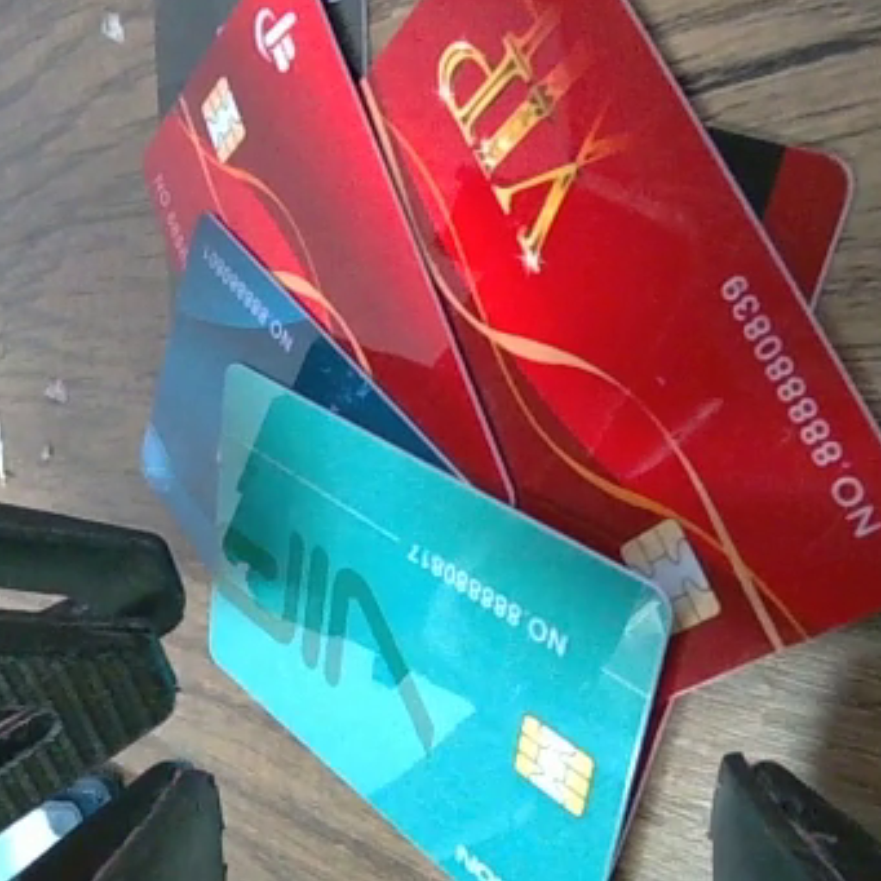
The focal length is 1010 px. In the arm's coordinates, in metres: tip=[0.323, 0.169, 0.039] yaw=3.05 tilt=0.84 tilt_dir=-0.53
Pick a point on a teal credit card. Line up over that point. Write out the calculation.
Teal credit card: pixel (450, 652)
Going straight down, the gripper lands at: (614, 752)
Gap right in the picture ≈ -0.027 m
Gap up in the picture ≈ 0.006 m
Picture right, in the arm's axes = (cos(yaw), sin(yaw)) = (cos(3.05), sin(3.05)) = (-0.996, 0.091)
Picture up, in the arm's axes = (-sin(yaw), cos(yaw)) = (-0.091, -0.996)
Move = gap right × picture right + gap up × picture up = -0.027 × (-0.996, 0.091) + 0.006 × (-0.091, -0.996) = (0.026, -0.008) m
New position = tip + move = (0.323, 0.169) + (0.026, -0.008) = (0.349, 0.161) m
Distance to move = √(0.026² + (-0.008)²) = 0.027 m
Already lined up (within 0.02 m)? 0.027 ≥ 0.02, so no
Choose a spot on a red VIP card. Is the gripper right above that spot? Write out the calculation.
Red VIP card: pixel (680, 419)
Going straight down, the gripper lands at: (614, 752)
Gap right in the picture ≈ 0.007 m
Gap up in the picture ≈ 0.037 m
Picture right, in the arm's axes = (cos(yaw), sin(yaw)) = (cos(3.05), sin(3.05)) = (-0.996, 0.091)
Picture up, in the arm's axes = (-sin(yaw), cos(yaw)) = (-0.091, -0.996)
Move = gap right × picture right + gap up × picture up = 0.007 × (-0.996, 0.091) + 0.037 × (-0.091, -0.996) = (-0.010, -0.036) m
New position = tip + move = (0.323, 0.169) + (-0.010, -0.036) = (0.313, 0.133) m
Distance to move = √((-0.010)² + (-0.036)²) = 0.037 m
Lined up (within 0.02 m)? 0.037 ≥ 0.02, so no
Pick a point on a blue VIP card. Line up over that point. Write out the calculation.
Blue VIP card: pixel (233, 313)
Going straight down, the gripper lands at: (614, 752)
Gap right in the picture ≈ -0.074 m
Gap up in the picture ≈ 0.049 m
Picture right, in the arm's axes = (cos(yaw), sin(yaw)) = (cos(3.05), sin(3.05)) = (-0.996, 0.091)
Picture up, in the arm's axes = (-sin(yaw), cos(yaw)) = (-0.091, -0.996)
Move = gap right × picture right + gap up × picture up = -0.074 × (-0.996, 0.091) + 0.049 × (-0.091, -0.996) = (0.069, -0.056) m
New position = tip + move = (0.323, 0.169) + (0.069, -0.056) = (0.392, 0.113) m
Distance to move = √(0.069² + (-0.056)²) = 0.089 m
Already lined up (within 0.02 m)? 0.089 ≥ 0.02, so no
